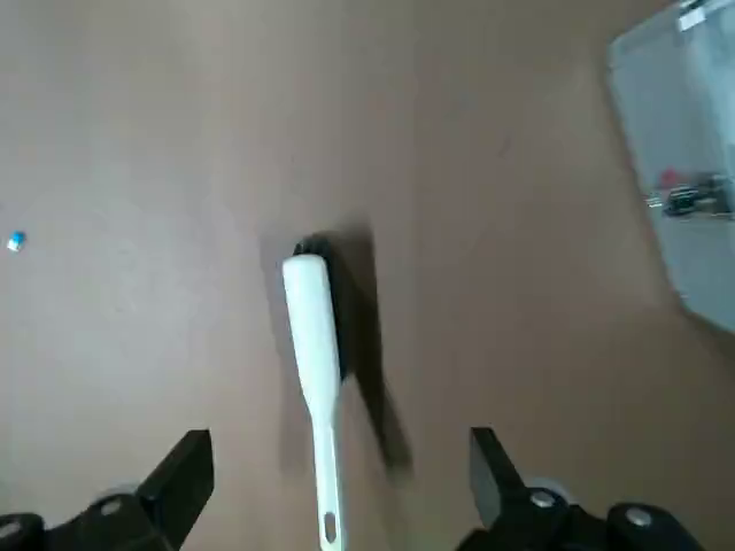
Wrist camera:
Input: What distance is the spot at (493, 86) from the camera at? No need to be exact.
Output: 38cm
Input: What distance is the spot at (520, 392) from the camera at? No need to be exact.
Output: 45cm
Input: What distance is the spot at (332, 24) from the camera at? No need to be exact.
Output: 38cm
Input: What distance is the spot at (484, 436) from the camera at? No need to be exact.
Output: 13cm
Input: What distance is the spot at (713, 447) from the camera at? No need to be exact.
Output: 45cm
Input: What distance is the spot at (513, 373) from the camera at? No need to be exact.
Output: 45cm
